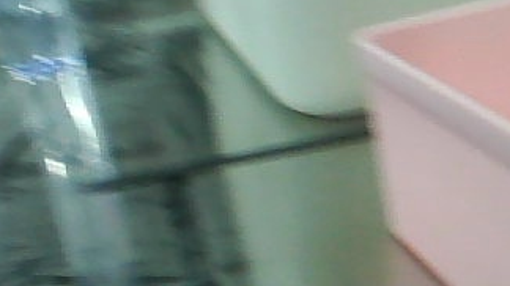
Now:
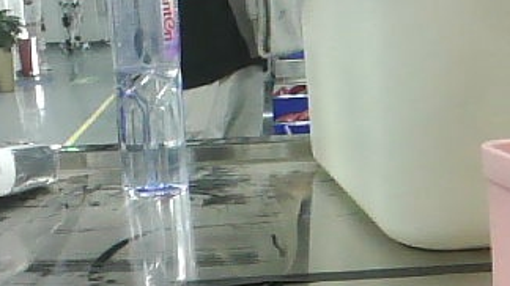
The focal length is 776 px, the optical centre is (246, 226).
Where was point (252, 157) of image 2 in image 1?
[144, 15]
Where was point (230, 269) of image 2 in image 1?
[137, 162]
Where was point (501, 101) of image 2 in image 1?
out of view
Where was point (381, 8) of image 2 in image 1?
out of view
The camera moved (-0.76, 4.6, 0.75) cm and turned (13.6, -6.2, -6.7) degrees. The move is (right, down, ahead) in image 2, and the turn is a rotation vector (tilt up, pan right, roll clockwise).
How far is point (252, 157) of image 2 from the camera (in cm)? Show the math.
In image 1: (144, 15)
Lens distortion: small
Without the rotation = (144, 15) rotated by (-13.6, 6.2, 6.7) degrees = (245, 200)
Disparity in y = 200 - 157 = 43 px
Pixels from centre = 200 - 226 = -26 px
Depth = (focal length * move down - pixels from centre * move ahead) / disparity = (776 * 4.6 - (-26) * 0.75) / 43 = (3569.6 - (-19.5)) / 43 = 3589.1 / 43 = 83.5 cm
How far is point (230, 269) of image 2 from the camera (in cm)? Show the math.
In image 1: (137, 162)
Lens distortion: small
Without the rotation = (137, 162) rotated by (-13.6, 6.2, 6.7) degrees = (219, 339)
Disparity in y = 339 - 269 = 70 px
Pixels from centre = 339 - 226 = 113 px
Depth = (focal length * move down - pixels from centre * move ahead) / disparity = (776 * 4.6 - 113 * 0.75) / 70 = (3569.6 - 84.75) / 70 = 3484.85 / 70 = 49.8 cm
